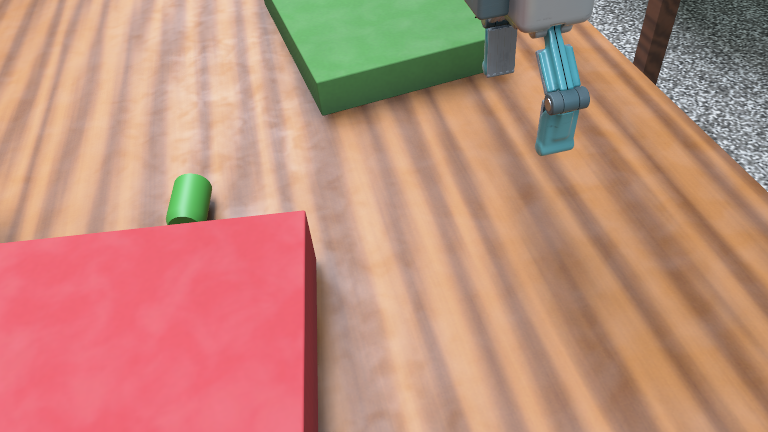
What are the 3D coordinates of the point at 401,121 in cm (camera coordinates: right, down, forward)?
(2.2, -11.6, 75.0)

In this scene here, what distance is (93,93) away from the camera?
84.3 cm

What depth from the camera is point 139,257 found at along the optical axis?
52.3 cm

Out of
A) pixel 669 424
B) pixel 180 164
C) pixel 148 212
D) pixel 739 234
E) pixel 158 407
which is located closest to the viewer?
pixel 158 407

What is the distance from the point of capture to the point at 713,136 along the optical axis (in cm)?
188.4

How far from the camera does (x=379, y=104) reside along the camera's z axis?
779 mm

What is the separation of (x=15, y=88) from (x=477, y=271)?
71.7 centimetres

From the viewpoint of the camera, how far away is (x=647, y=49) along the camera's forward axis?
1.809m

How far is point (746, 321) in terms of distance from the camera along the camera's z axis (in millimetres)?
519

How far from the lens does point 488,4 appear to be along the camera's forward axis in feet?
1.281

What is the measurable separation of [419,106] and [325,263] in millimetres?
273

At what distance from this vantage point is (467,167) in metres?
0.682

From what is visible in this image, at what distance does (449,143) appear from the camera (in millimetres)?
714

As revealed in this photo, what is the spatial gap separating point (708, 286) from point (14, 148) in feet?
2.625

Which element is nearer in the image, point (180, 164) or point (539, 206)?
point (539, 206)

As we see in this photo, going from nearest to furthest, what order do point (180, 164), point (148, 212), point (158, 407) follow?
point (158, 407), point (148, 212), point (180, 164)

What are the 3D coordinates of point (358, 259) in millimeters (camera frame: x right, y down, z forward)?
(-25, 43, 597)

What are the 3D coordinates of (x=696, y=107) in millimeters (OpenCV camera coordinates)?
(1022, -355, 1991)

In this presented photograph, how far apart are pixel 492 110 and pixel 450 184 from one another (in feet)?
0.476

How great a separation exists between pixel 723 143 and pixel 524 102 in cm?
139.7

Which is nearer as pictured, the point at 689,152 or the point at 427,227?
the point at 427,227

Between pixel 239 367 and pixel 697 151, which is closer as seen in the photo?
pixel 239 367

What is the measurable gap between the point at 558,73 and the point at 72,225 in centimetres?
53.1
